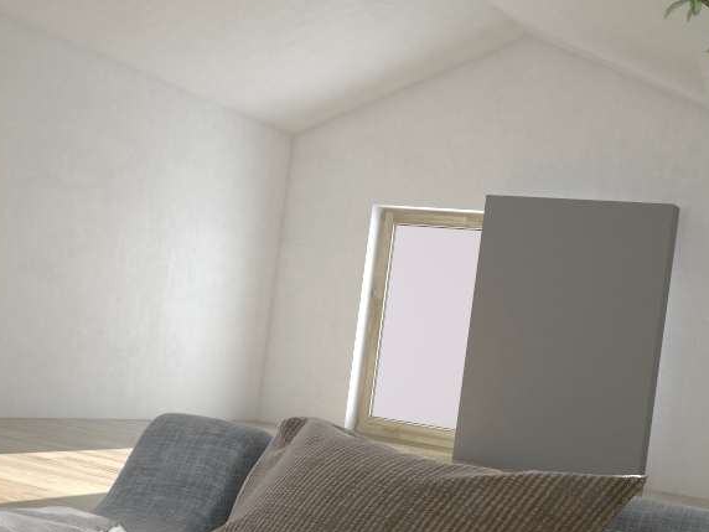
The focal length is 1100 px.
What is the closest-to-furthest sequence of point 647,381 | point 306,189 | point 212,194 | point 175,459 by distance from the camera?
1. point 175,459
2. point 647,381
3. point 212,194
4. point 306,189

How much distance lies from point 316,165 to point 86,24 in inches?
119

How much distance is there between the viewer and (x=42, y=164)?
8200mm

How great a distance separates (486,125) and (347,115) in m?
1.45

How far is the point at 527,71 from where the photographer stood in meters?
9.62

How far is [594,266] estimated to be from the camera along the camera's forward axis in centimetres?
874

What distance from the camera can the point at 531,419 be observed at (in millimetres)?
8836

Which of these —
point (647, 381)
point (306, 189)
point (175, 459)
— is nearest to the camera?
point (175, 459)

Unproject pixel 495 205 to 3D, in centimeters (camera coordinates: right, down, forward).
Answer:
(118, -51, 926)

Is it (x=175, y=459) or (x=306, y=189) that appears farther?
(x=306, y=189)

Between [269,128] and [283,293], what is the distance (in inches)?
61.0

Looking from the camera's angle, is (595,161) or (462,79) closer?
(595,161)

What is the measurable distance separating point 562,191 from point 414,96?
5.71ft

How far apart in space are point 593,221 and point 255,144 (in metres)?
3.28

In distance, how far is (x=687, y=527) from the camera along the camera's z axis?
1.25 metres

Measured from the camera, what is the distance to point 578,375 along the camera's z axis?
8.68 m

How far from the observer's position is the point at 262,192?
10444 mm

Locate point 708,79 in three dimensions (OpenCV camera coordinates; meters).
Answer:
(1.88, -0.98, 5.84)

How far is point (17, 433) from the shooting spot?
713 centimetres

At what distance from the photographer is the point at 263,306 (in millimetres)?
10574

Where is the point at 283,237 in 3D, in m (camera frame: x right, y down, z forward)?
(-0.68, -0.27, 10.73)

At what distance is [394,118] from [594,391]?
3.24 meters

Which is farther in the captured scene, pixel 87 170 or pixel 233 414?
pixel 233 414
